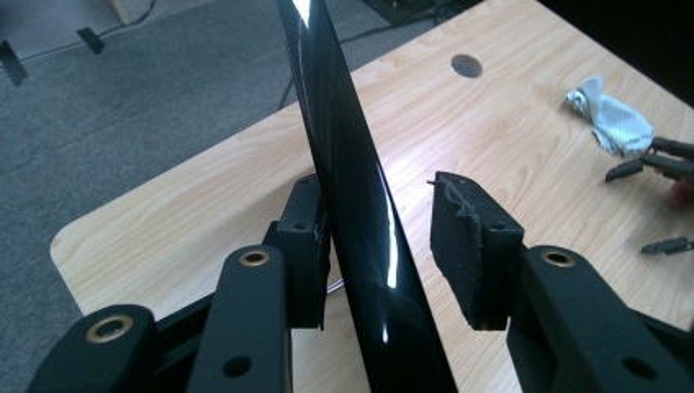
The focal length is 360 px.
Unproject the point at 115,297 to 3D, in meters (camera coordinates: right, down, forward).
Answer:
(-0.205, 0.089, 0.312)

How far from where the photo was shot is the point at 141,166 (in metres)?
1.085

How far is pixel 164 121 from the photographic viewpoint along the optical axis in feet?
3.843

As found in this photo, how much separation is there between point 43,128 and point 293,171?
3.728ft

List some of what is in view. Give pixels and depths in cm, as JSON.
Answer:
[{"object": "cloth", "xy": [614, 118], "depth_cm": 48.3}, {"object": "board", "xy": [360, 203], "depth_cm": 8.4}]

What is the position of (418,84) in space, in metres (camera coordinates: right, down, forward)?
(0.098, -0.156, 0.491)

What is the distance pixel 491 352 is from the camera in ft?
1.104

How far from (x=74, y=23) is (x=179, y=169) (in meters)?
1.391

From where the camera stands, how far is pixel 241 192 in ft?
1.238

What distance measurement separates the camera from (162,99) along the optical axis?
1.214 meters

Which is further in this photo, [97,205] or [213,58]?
[213,58]

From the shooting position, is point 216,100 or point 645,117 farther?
point 216,100

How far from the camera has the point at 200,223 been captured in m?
0.355

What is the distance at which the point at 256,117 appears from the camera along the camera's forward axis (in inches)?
48.80

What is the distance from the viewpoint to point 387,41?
1400mm

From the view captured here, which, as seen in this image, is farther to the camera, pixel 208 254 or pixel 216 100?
pixel 216 100

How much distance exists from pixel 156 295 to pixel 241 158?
163 mm

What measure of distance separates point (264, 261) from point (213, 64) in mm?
1427
